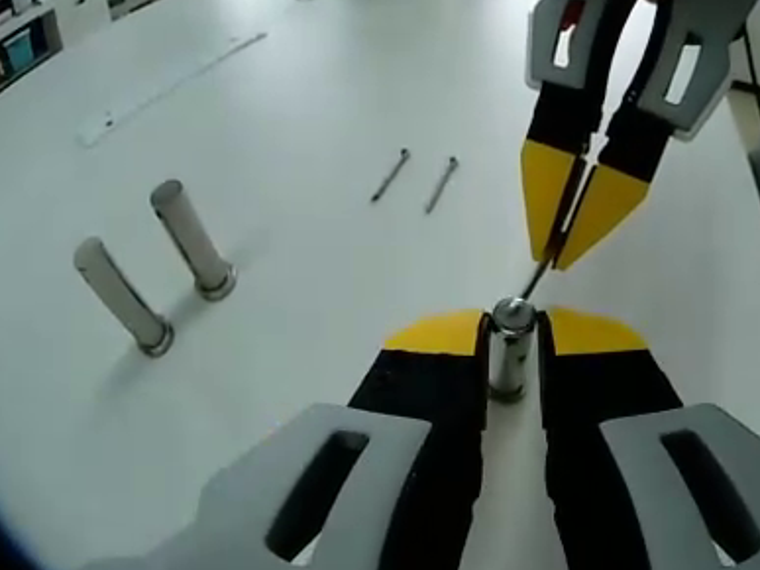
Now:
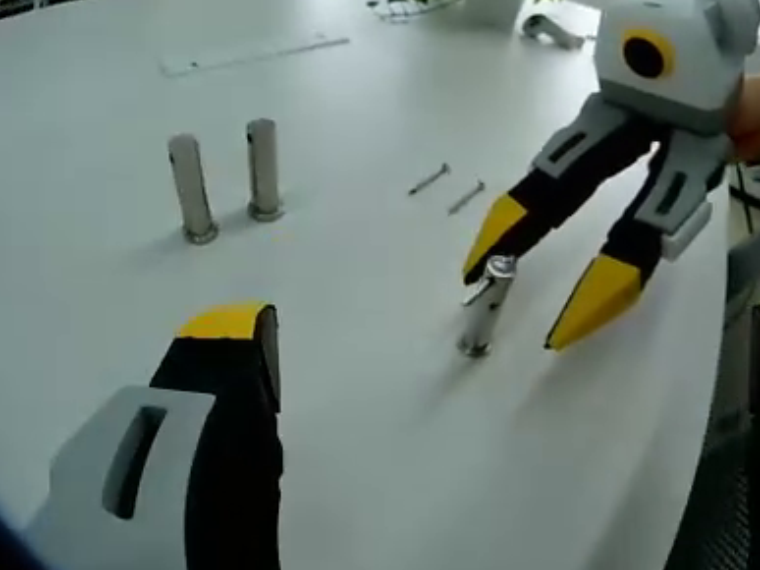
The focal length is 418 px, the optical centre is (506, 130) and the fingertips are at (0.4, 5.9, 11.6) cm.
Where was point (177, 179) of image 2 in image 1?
[99, 293]
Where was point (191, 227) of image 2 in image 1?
[141, 339]
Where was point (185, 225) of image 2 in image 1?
[135, 338]
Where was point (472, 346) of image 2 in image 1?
[505, 393]
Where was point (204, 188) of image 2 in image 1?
[134, 289]
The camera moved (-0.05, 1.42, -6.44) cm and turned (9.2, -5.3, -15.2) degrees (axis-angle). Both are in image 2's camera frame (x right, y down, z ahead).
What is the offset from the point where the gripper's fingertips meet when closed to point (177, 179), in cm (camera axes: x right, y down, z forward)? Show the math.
In image 1: (99, 293)
Lens distortion: too large to triangulate
Depth by eye ≈ 17.7 cm
Right of the camera ≈ -18.3 cm
Down from the camera ≈ 2.7 cm
Offset = (right, down, depth) − fingertips = (-18.3, 2.7, 17.7) − (0.4, 5.9, 11.6) = (-18.7, -3.2, 6.1) cm
Would the fingertips close on that exact spot? no
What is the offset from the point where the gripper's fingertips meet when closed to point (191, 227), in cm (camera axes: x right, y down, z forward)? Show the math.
In image 1: (141, 339)
Lens distortion: too large to triangulate
Depth by eye ≈ 19.1 cm
Right of the camera ≈ -18.8 cm
Down from the camera ≈ 5.8 cm
Offset = (right, down, depth) − fingertips = (-18.8, 5.8, 19.1) − (0.4, 5.9, 11.6) = (-19.2, -0.1, 7.5) cm
Would the fingertips close on that exact spot? no
